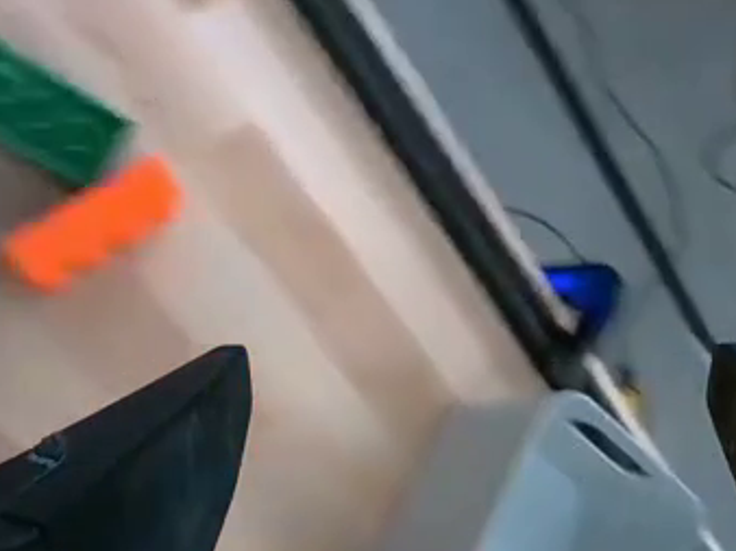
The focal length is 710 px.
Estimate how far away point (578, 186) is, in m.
1.70
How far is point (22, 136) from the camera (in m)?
0.26
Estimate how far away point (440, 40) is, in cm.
150.5
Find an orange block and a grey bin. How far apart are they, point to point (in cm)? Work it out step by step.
Orange block: pixel (120, 210), depth ≈ 26.8 cm
Grey bin: pixel (543, 534), depth ≈ 40.9 cm
Offset in the image plane ≈ 25.4 cm
Depth offset = 40.9 − 26.8 = 14.1 cm
Distance = √(offset in the image plane² + depth offset²) = √(25.4² + 14.1²) = 29.1 cm
